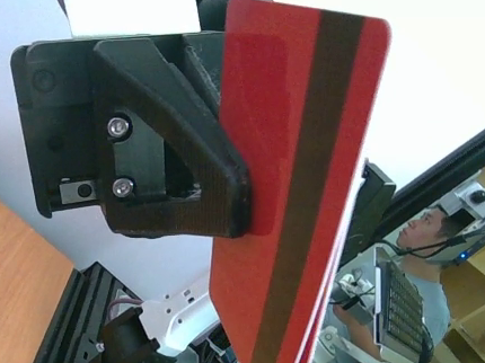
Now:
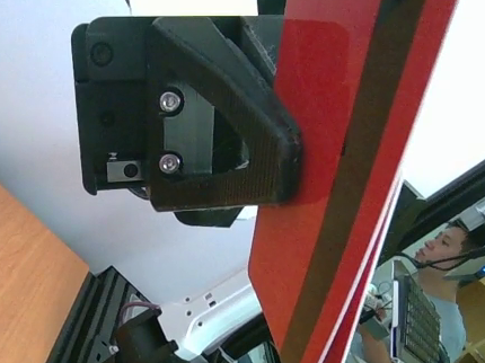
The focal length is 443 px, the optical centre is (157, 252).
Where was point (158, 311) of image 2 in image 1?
[139, 310]
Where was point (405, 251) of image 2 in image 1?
[386, 238]
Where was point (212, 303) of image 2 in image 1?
[191, 300]
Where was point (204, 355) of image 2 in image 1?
[192, 346]
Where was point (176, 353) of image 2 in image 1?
[158, 351]
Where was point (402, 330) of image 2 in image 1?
[384, 317]
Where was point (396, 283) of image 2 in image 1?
[378, 270]
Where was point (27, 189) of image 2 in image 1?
[8, 188]
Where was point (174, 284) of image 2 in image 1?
[160, 277]
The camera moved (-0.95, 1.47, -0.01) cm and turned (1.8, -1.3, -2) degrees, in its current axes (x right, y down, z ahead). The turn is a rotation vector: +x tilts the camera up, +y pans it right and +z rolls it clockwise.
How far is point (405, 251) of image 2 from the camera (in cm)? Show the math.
Same point in image 1: (386, 238)
Lens distortion: small
Corrected for the turn = (386, 238) rotated by (-1.8, 1.3, 2) degrees = (399, 260)
Shift in y = 260 − 251 = 9 px, too small to triangulate
Estimated depth ≈ 78.0 cm
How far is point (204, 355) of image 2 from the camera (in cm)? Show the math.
Same point in image 1: (192, 346)
Lens distortion: small
Corrected for the turn = (192, 346) rotated by (-1.8, 1.3, 2) degrees = (199, 362)
Shift in y = 362 − 355 = 7 px, too small to triangulate
Estimated depth ≈ 91.5 cm
